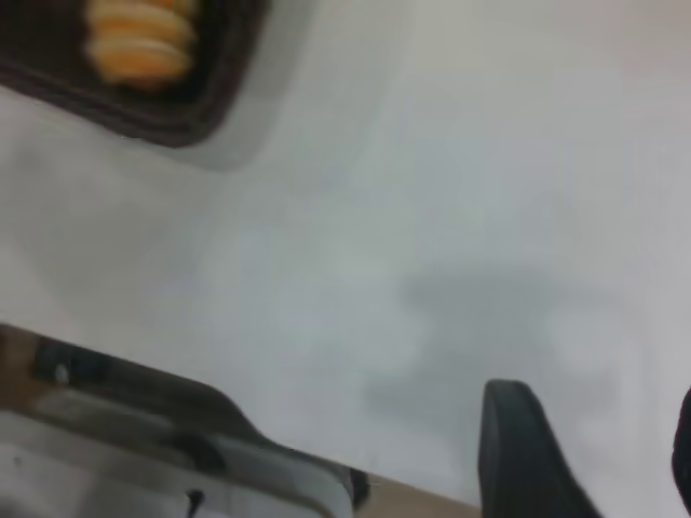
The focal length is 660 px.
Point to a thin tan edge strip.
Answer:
(422, 498)

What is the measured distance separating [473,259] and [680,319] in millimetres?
140

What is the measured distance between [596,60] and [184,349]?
33.9 cm

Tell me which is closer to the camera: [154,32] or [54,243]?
[154,32]

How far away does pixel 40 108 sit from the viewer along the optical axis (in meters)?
0.463

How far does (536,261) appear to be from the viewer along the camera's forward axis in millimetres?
442

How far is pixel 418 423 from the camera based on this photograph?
0.447 m

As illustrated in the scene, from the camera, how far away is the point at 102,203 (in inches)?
18.17

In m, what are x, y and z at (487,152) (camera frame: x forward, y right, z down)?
(0.444, 0.100, -0.076)

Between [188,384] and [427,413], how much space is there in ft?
0.562

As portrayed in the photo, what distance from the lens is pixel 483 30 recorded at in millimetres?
442

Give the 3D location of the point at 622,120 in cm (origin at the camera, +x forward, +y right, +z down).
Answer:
(43.8, 18.7, -9.5)

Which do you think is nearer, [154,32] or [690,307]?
[154,32]

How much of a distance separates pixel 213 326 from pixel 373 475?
6.01 inches

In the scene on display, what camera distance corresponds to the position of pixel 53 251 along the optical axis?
464mm

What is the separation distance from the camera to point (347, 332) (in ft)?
1.477

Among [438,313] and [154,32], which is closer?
[154,32]

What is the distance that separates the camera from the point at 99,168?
461 millimetres
